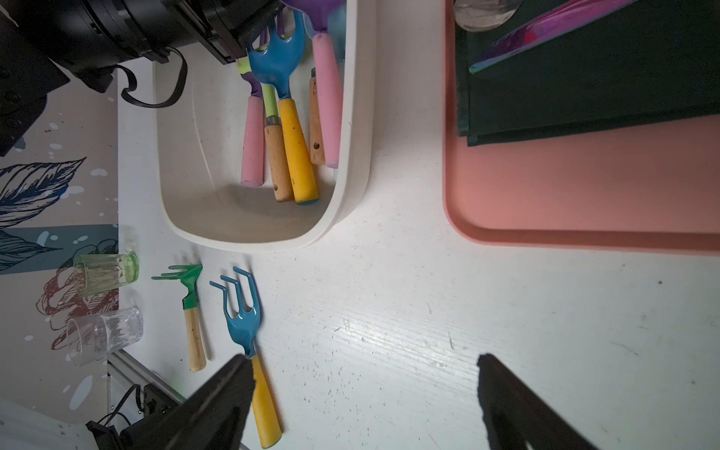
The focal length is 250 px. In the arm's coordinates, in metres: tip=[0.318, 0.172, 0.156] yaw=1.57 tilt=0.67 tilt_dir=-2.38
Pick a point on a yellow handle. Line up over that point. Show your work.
Yellow handle: pixel (296, 147)
Going straight down, the gripper lands at: (442, 285)
Error right in the image ≈ -0.141 m
Error up in the image ≈ 0.125 m
Image right, in the arm's axes = (cos(yaw), sin(yaw)) = (cos(1.57), sin(1.57)) = (0.001, 1.000)
Image up, in the arm's axes = (-sin(yaw), cos(yaw)) = (-1.000, 0.001)
Move = error right * image right + error up * image up = -0.141 * (0.001, 1.000) + 0.125 * (-1.000, 0.001) = (-0.125, -0.141) m
New position = tip + move = (0.318, 0.172) + (-0.125, -0.141) = (0.193, 0.031) m
Length of the move = sqrt((-0.125)^2 + (-0.141)^2) = 0.188 m
Lined up to begin with (within 0.02 m)? 0.188 >= 0.02, so no
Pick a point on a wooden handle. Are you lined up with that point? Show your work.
Wooden handle: pixel (196, 350)
Going straight down, the gripper lands at: (442, 285)
Error right in the image ≈ -0.363 m
Error up in the image ≈ -0.131 m
Image right, in the arm's axes = (cos(yaw), sin(yaw)) = (cos(1.57), sin(1.57)) = (0.001, 1.000)
Image up, in the arm's axes = (-sin(yaw), cos(yaw)) = (-1.000, 0.001)
Move = error right * image right + error up * image up = -0.363 * (0.001, 1.000) + (-0.131) * (-1.000, 0.001) = (0.131, -0.363) m
New position = tip + move = (0.318, 0.172) + (0.131, -0.363) = (0.449, -0.191) m
Length of the move = sqrt(0.131^2 + (-0.363)^2) = 0.386 m
Lined up (within 0.02 m)? 0.386 >= 0.02, so no
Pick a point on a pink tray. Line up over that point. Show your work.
Pink tray: pixel (616, 189)
Going straight down, the gripper lands at: (442, 285)
Error right in the image ≈ 0.112 m
Error up in the image ≈ 0.072 m
Image right, in the arm's axes = (cos(yaw), sin(yaw)) = (cos(1.57), sin(1.57)) = (0.001, 1.000)
Image up, in the arm's axes = (-sin(yaw), cos(yaw)) = (-1.000, 0.001)
Move = error right * image right + error up * image up = 0.112 * (0.001, 1.000) + 0.072 * (-1.000, 0.001) = (-0.072, 0.112) m
New position = tip + move = (0.318, 0.172) + (-0.072, 0.112) = (0.246, 0.284) m
Length of the move = sqrt((-0.072)^2 + 0.112^2) = 0.133 m
Lined up to begin with (within 0.02 m)? 0.133 >= 0.02, so no
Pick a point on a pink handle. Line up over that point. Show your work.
Pink handle: pixel (253, 144)
Going straight down, the gripper lands at: (442, 285)
Error right in the image ≈ -0.222 m
Error up in the image ≈ 0.142 m
Image right, in the arm's axes = (cos(yaw), sin(yaw)) = (cos(1.57), sin(1.57)) = (0.001, 1.000)
Image up, in the arm's axes = (-sin(yaw), cos(yaw)) = (-1.000, 0.001)
Move = error right * image right + error up * image up = -0.222 * (0.001, 1.000) + 0.142 * (-1.000, 0.001) = (-0.142, -0.222) m
New position = tip + move = (0.318, 0.172) + (-0.142, -0.222) = (0.176, -0.050) m
Length of the move = sqrt((-0.142)^2 + (-0.222)^2) = 0.264 m
Lined up to begin with (within 0.02 m)? 0.264 >= 0.02, so no
